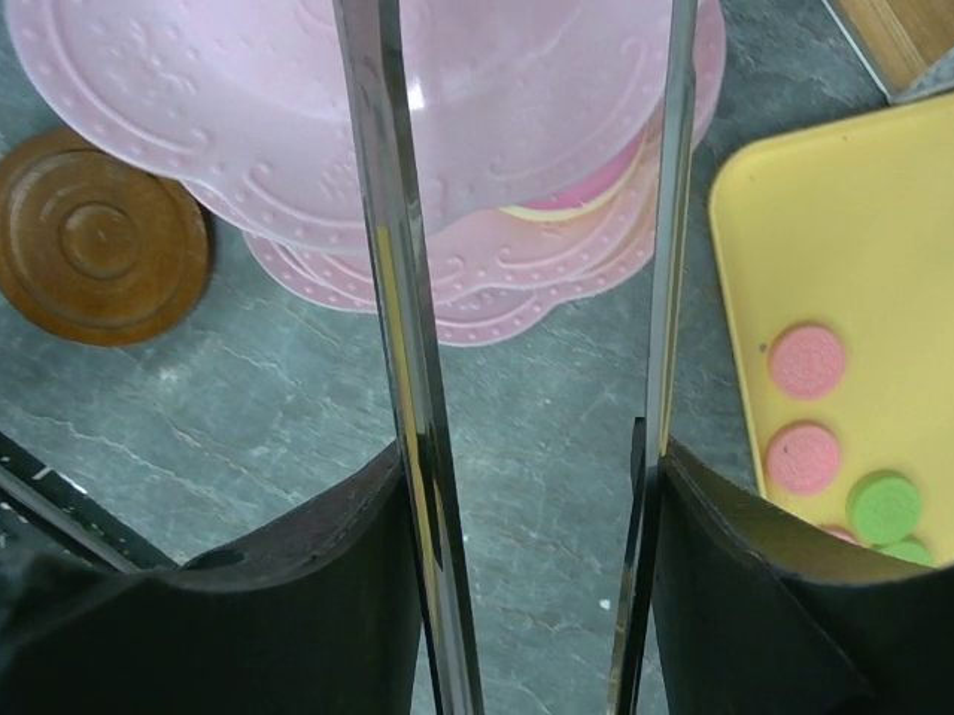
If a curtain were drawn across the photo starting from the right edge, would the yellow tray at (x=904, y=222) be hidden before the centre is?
Yes
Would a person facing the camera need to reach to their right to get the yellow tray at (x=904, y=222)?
No
